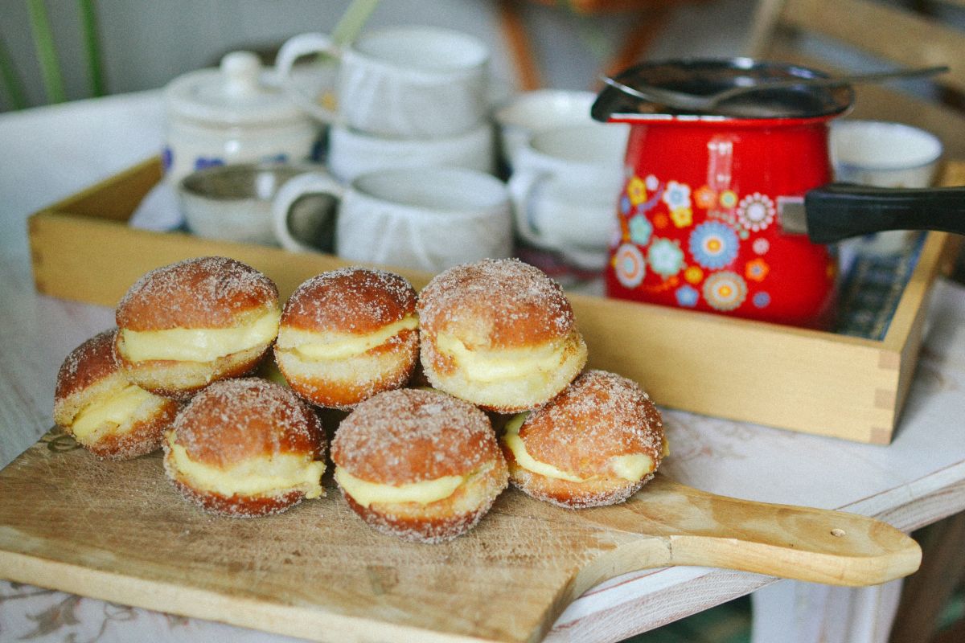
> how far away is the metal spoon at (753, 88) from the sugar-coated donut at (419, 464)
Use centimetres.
about 25.0 cm
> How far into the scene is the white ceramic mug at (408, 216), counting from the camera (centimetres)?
about 65.1 cm
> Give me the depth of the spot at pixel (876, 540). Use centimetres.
about 52.3 cm
